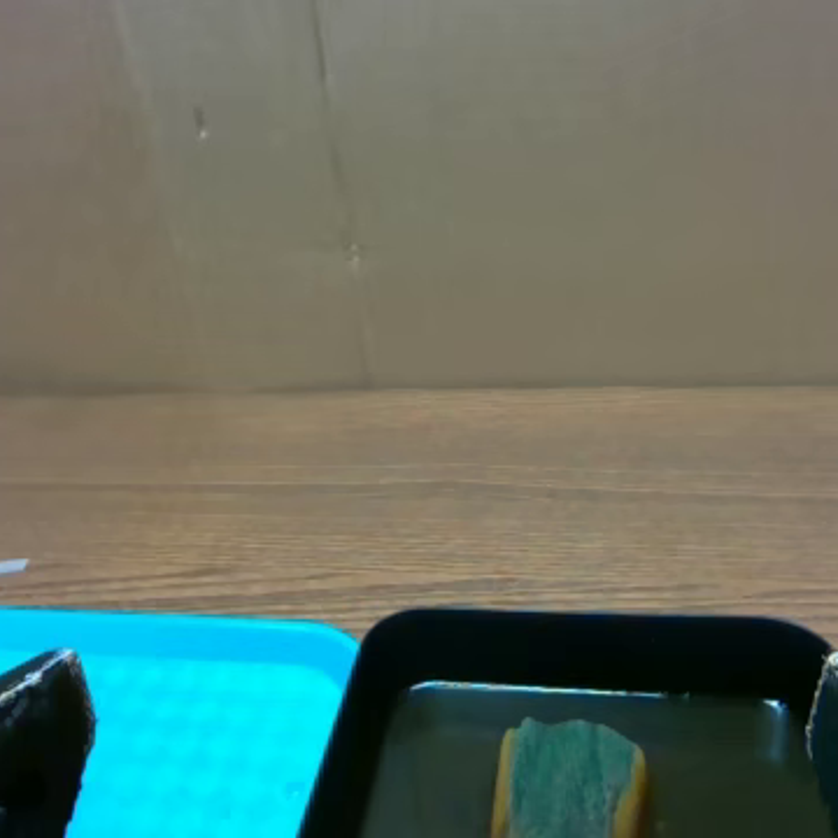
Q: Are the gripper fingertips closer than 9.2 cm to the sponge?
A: No.
